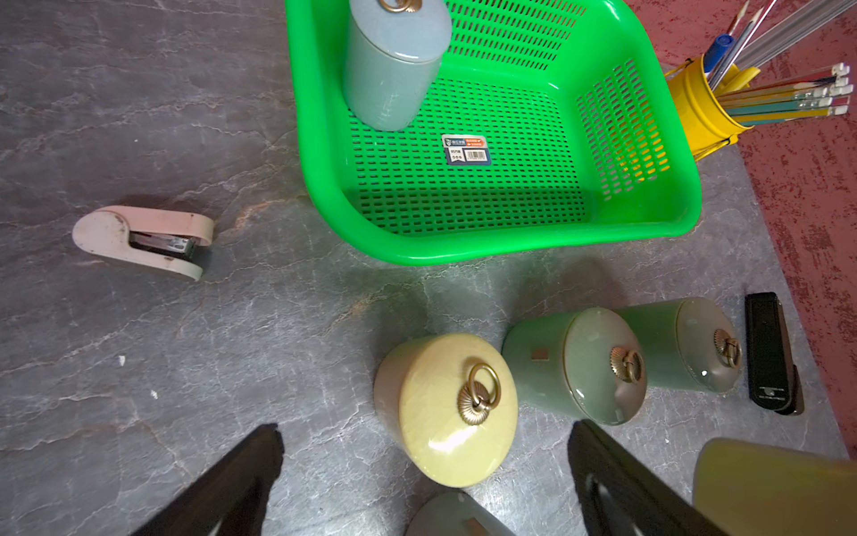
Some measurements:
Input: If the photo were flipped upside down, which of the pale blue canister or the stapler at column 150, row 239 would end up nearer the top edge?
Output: The stapler
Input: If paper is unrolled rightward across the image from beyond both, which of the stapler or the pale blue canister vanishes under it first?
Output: The stapler
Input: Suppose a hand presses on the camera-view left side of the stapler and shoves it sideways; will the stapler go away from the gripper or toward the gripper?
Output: Toward the gripper
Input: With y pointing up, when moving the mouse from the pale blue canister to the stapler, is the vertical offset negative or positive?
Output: Negative
